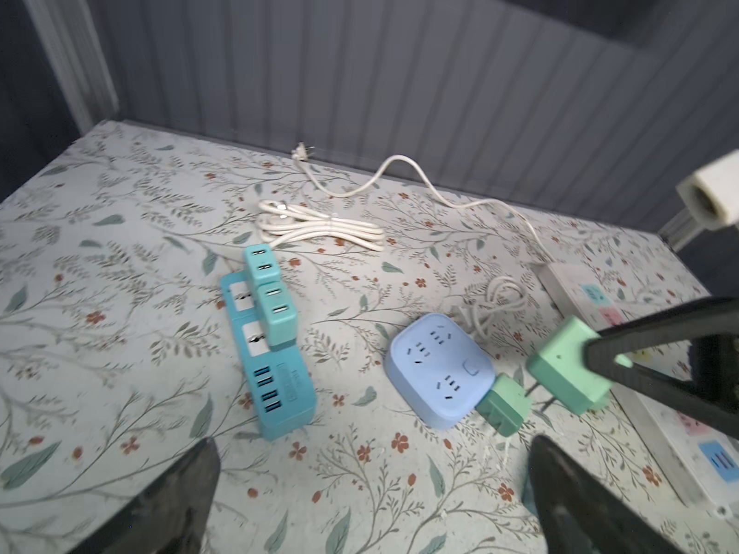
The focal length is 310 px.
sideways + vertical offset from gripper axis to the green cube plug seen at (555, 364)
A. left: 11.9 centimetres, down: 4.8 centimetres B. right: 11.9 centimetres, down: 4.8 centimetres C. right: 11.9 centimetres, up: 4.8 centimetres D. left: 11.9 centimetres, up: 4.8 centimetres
B
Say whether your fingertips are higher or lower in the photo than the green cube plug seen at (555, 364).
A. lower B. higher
A
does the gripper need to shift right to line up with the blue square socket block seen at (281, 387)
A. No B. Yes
A
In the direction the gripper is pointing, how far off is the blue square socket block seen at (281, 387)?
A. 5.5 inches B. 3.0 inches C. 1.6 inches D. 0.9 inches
A
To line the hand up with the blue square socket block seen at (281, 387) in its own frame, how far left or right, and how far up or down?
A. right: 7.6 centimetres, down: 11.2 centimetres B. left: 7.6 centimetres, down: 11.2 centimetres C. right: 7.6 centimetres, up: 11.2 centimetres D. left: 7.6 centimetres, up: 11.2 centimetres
B
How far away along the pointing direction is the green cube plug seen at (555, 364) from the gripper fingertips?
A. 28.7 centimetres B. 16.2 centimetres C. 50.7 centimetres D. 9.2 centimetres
D
